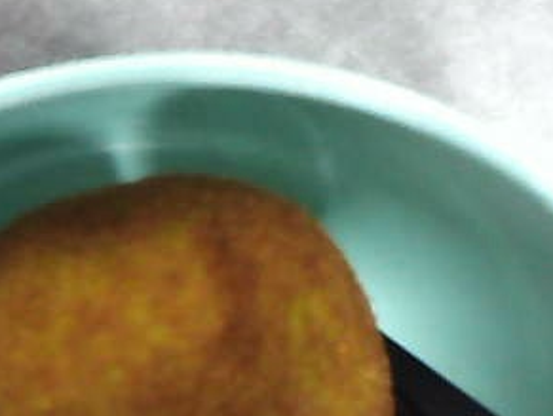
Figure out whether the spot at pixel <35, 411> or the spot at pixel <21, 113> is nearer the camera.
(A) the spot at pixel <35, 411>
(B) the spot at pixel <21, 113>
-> A
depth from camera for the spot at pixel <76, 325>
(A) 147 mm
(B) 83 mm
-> B
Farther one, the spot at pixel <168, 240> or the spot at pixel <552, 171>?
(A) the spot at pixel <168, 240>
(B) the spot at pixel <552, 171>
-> B
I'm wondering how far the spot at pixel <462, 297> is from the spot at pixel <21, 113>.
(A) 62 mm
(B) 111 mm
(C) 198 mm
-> A
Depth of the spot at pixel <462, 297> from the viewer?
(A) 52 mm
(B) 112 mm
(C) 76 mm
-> B
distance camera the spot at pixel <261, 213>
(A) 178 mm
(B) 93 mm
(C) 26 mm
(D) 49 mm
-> B
